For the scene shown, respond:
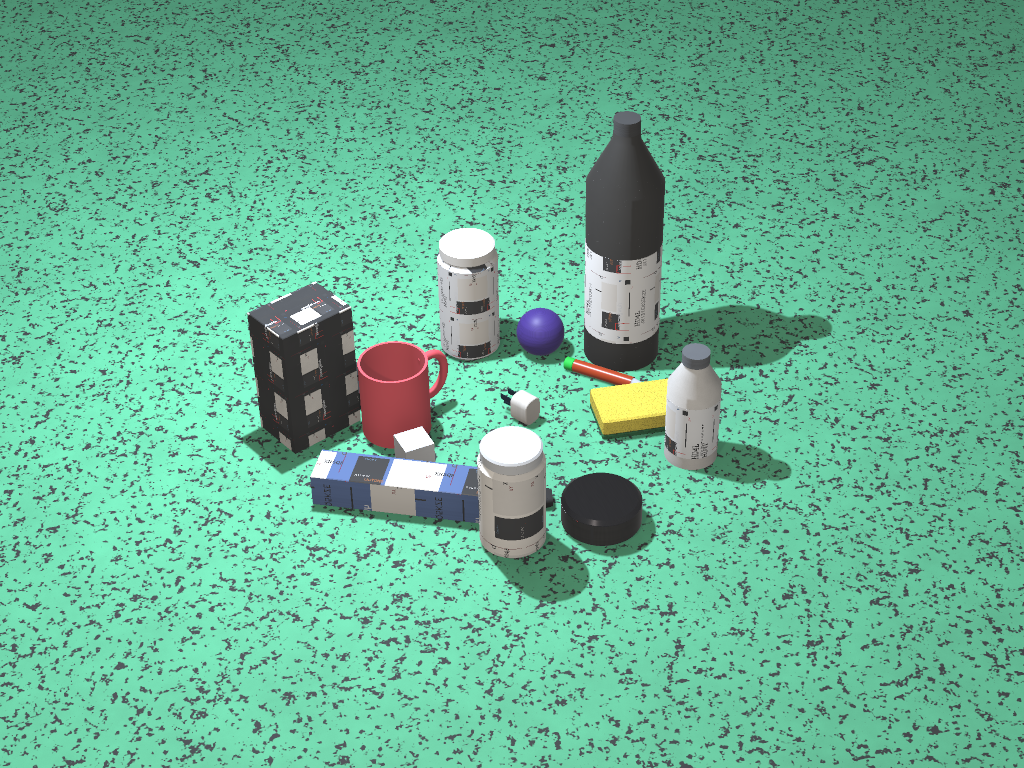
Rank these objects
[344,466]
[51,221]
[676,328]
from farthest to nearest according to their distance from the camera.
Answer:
1. [51,221]
2. [676,328]
3. [344,466]

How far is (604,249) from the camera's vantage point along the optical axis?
6.576 feet

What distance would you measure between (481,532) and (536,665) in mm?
177

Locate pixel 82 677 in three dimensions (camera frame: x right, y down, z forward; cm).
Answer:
(-41.2, 28.1, 172.0)

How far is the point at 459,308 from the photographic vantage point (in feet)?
6.79

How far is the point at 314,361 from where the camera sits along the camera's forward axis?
6.358ft

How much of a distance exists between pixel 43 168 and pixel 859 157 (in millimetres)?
1133

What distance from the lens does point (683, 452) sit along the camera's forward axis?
194.2 cm

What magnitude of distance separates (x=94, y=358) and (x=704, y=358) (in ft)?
2.44

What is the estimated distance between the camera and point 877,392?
81.11 inches

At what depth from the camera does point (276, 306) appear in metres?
1.94

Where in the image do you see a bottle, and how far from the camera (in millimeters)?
(623,251), 1998 millimeters

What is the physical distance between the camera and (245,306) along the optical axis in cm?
221.7

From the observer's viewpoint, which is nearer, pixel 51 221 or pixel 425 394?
pixel 425 394

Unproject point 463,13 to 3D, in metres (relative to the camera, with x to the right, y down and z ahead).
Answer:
(-0.078, -0.593, 2.869)

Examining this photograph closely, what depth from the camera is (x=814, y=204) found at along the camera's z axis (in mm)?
2390

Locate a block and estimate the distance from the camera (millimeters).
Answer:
(414, 445), 1941 millimeters

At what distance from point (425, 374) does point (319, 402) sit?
122 mm

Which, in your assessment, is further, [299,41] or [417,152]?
[299,41]
